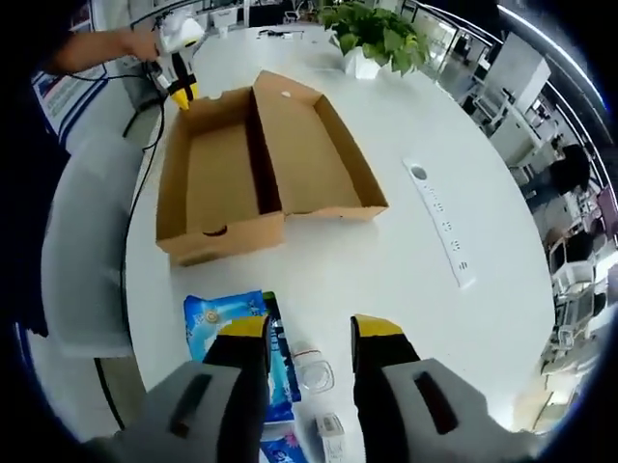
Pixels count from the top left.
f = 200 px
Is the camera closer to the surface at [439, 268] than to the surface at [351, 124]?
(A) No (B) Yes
B

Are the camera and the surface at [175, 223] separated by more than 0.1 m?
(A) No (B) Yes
B

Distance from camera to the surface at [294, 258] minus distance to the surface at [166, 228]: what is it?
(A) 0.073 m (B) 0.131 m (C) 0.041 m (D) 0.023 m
A

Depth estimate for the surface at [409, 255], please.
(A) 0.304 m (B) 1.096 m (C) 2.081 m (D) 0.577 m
A

